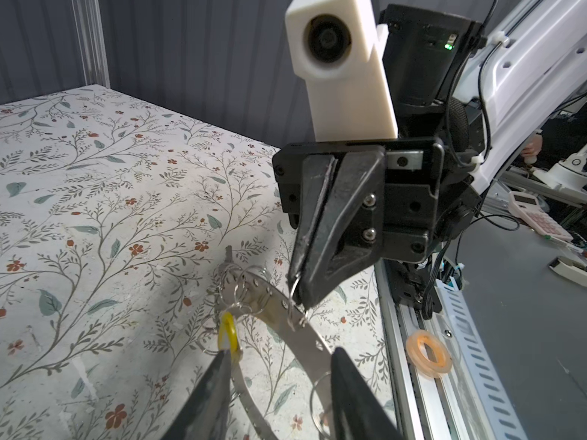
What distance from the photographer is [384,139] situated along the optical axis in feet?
0.52

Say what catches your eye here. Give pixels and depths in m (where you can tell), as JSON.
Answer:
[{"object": "keyring", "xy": [303, 341]}, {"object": "yellow key tag", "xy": [229, 332]}, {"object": "tan tape roll", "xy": [428, 354], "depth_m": 0.305}]

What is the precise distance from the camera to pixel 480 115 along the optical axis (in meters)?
0.24

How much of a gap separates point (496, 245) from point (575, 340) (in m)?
0.20

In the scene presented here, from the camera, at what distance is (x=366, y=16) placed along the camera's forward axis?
105 mm

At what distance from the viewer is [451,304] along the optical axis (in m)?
0.39

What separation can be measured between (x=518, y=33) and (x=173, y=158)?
48.5cm

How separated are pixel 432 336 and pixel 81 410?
35.5cm

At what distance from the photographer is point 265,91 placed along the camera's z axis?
24.05 inches

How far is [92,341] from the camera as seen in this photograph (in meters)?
0.21

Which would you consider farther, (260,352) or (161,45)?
(161,45)

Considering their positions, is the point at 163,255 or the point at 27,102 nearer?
the point at 163,255

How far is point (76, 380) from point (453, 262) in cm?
53.8

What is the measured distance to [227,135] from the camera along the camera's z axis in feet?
1.97

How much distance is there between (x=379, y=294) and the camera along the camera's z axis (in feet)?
1.20

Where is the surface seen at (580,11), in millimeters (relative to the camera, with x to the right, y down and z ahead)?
(243, -167, 229)

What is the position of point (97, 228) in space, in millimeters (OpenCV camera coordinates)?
(-244, 9, 301)

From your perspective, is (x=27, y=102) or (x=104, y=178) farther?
(x=27, y=102)
